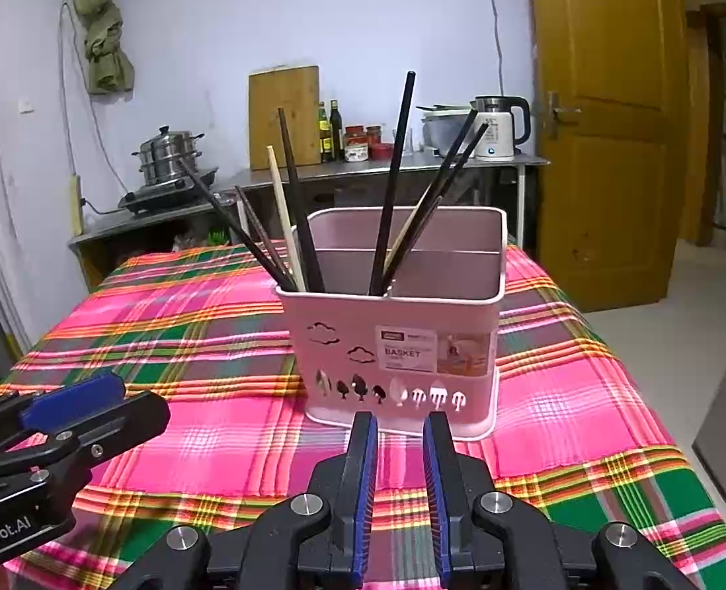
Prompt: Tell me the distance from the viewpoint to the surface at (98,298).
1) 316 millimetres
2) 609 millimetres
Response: 2

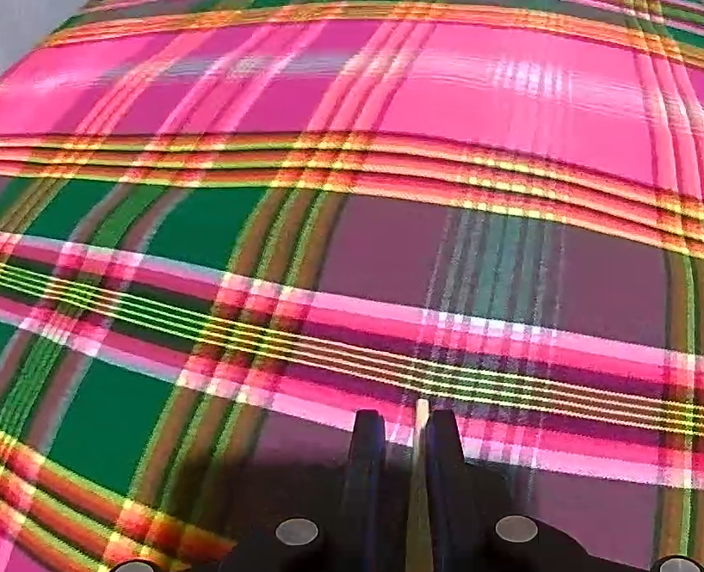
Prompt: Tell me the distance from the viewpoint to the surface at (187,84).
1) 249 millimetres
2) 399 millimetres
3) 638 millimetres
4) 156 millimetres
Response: 1

